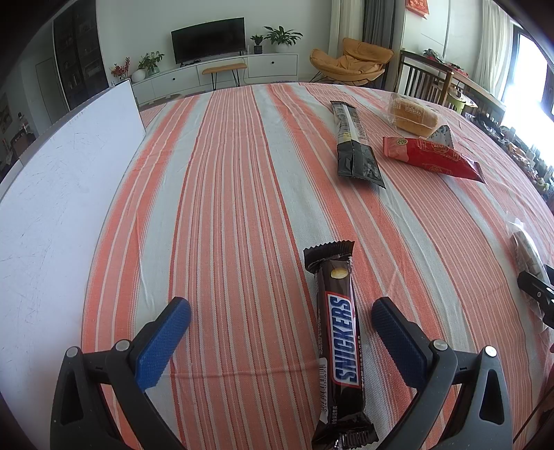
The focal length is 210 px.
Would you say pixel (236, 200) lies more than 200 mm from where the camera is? nope
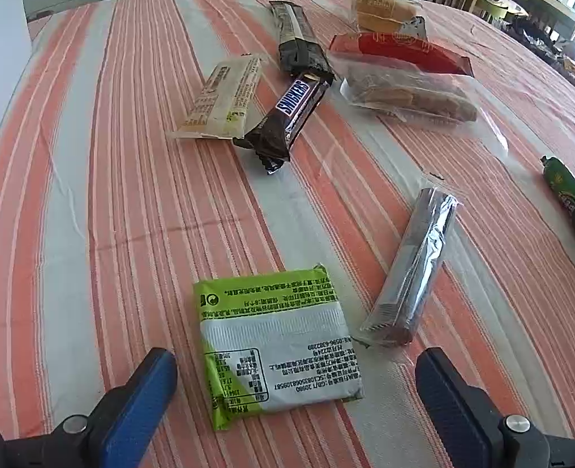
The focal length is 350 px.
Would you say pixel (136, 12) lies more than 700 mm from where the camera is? nope
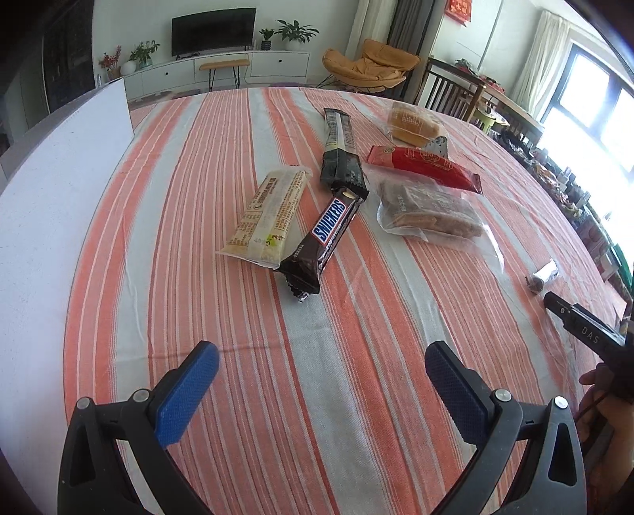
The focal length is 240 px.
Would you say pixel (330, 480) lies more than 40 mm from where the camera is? yep
